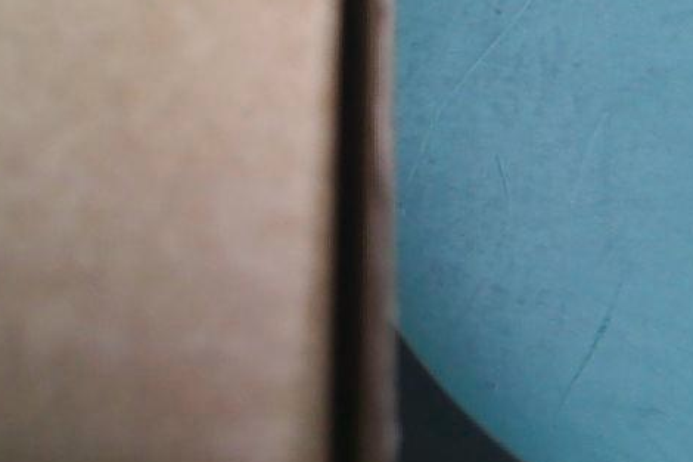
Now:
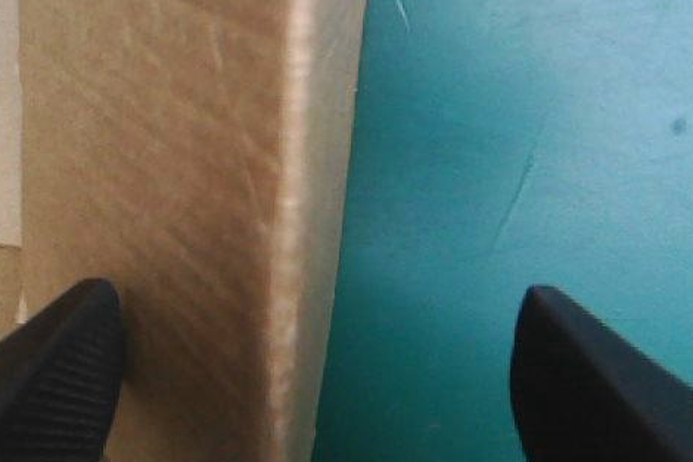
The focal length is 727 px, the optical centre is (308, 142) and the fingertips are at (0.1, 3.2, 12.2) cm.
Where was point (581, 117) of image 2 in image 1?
[652, 290]
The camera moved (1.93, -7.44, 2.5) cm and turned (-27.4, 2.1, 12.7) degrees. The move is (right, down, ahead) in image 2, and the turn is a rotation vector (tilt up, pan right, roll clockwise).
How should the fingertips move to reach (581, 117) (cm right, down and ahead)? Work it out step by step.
In image 1: (652, 290)
Lens distortion: small
Corrected for the turn = (652, 290) rotated by (27.4, -2.1, -12.7) degrees = (619, -142)
Shift in y = -142 - 117 = -259 px
Pixels from centre = -142 - 142 = -284 px
Depth = (focal length * move down - pixels from centre * move ahead) / shift = (727 * (-7.44) - (-284) * 2.5) / (-259) = (-5408.88 - (-710)) / (-259) = -4698.88 / (-259) = 18.1 cm
Right of the camera = (x - centre x) * depth / focal length = (581 - 308) * 18.1 / 727 = 6.8 cm
Down from the camera = (y - centre y) * depth / focal length = (117 - 142) * 18.1 / 727 = -0.6 cm
Offset = (right, down, depth) - fingertips = (6.8, -0.6, 18.1) - (0.1, 3.2, 12.2) = (6.7, -3.8, 5.9) cm
Would closing now pinch that exact spot? no
